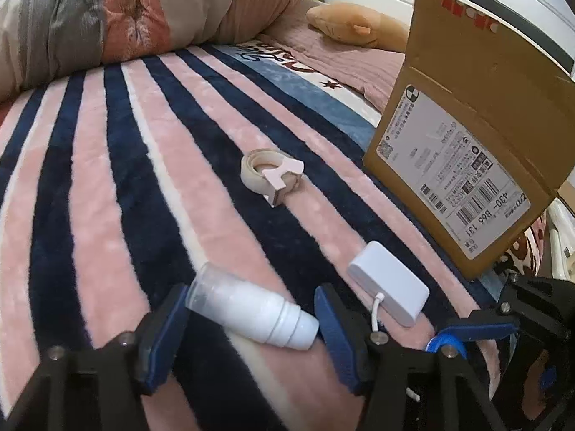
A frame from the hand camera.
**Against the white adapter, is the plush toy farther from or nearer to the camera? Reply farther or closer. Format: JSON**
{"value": "farther"}

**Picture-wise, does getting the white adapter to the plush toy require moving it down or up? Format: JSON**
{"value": "up"}

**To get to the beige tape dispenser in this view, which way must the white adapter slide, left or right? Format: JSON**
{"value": "left"}

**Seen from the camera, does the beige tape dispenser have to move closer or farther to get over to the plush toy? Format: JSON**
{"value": "farther"}

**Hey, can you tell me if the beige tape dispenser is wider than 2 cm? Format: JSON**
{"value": true}

